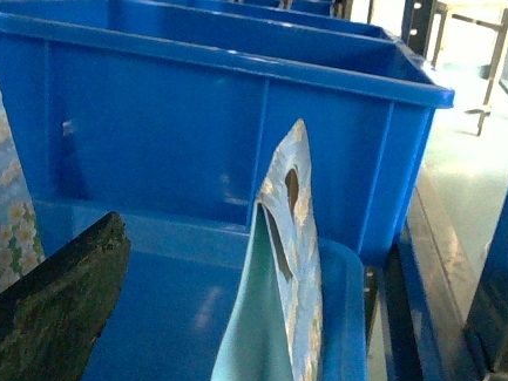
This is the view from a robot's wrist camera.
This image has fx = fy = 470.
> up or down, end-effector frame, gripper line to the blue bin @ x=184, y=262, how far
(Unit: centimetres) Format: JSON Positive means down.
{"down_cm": 23.3}
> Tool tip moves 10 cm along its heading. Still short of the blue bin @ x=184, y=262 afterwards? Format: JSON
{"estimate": true}
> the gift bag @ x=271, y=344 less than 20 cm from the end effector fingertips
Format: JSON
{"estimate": true}
